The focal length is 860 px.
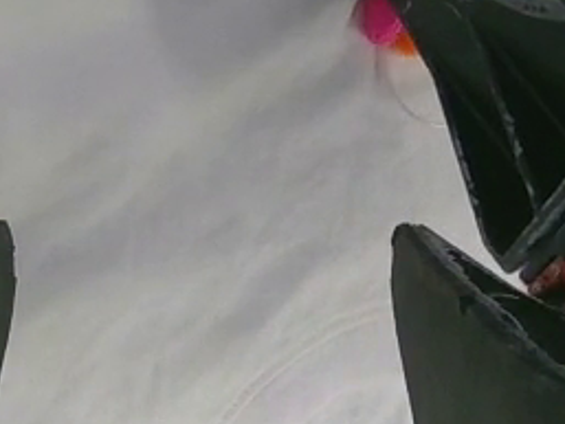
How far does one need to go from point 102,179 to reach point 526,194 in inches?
3.59

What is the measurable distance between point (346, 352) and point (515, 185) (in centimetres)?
7.6

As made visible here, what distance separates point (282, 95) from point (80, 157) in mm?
59

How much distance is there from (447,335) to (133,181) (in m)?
0.087

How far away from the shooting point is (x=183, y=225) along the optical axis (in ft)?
0.643

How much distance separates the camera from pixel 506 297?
0.113m

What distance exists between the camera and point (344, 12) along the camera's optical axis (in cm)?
22.2

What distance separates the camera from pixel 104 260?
0.597 ft

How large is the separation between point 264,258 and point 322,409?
5.1 cm

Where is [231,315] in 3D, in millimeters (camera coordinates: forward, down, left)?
(211, 25, 13)

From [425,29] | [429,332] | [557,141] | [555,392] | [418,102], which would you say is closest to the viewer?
[555,392]

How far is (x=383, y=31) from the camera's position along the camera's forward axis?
222 mm

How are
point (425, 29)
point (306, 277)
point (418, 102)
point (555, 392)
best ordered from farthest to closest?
point (418, 102), point (306, 277), point (425, 29), point (555, 392)

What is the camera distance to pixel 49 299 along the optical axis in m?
0.174

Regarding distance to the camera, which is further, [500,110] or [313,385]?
[313,385]

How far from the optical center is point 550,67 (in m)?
0.167

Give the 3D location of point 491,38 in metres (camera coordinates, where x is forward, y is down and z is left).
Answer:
(0.182, -0.037, -0.044)

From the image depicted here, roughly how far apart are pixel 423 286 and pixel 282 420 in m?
0.108

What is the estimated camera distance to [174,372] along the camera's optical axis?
0.658 feet

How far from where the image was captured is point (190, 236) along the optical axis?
19.8 cm

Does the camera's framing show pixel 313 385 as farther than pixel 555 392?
Yes

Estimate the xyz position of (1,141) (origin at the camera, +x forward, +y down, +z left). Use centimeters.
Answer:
(16.1, -1.3, 5.4)

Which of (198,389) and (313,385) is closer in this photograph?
(198,389)
